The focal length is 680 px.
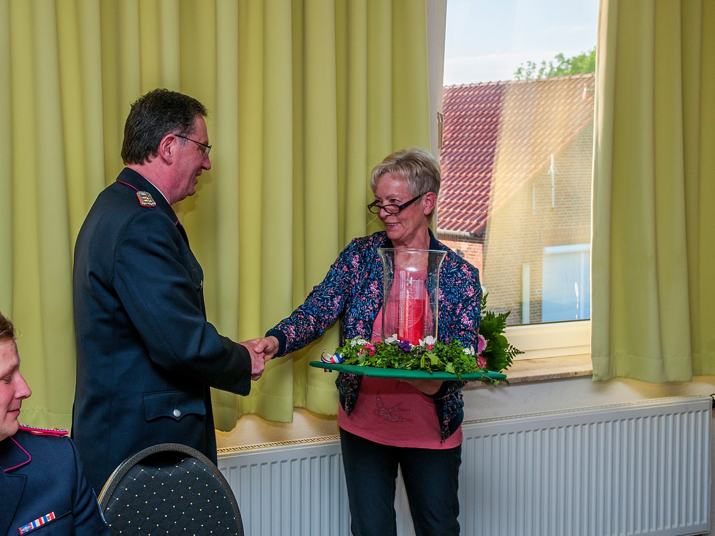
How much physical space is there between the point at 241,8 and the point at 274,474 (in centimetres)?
157

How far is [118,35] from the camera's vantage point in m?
2.07

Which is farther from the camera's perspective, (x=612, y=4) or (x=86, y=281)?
(x=612, y=4)

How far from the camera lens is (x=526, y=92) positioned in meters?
2.97

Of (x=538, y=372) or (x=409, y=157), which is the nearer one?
(x=409, y=157)

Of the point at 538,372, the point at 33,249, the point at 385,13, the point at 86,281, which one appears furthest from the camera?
the point at 538,372

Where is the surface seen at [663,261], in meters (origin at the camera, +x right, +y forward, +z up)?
(1.26, 2.83, 0.03)

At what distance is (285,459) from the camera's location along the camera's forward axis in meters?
2.35

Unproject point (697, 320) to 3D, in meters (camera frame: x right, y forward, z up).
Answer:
(1.46, 2.95, -0.22)

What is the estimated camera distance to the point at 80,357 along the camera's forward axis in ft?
5.65

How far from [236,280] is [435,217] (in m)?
0.76

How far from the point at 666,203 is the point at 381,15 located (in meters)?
1.42

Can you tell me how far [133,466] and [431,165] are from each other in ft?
4.08

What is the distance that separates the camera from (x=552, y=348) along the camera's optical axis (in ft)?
10.0

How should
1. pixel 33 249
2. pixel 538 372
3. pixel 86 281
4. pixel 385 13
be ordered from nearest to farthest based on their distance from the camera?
pixel 86 281 → pixel 33 249 → pixel 385 13 → pixel 538 372

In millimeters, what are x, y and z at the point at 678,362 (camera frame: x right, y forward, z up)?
(1324, 2837, -391)

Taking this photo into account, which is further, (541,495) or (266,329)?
(541,495)

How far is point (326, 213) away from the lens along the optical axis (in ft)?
7.56

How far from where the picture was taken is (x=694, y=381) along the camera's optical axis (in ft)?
10.1

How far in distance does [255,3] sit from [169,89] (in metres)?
0.43

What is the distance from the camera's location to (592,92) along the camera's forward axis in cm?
305

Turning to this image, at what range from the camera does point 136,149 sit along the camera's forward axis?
70.3 inches

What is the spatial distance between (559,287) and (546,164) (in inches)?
22.0
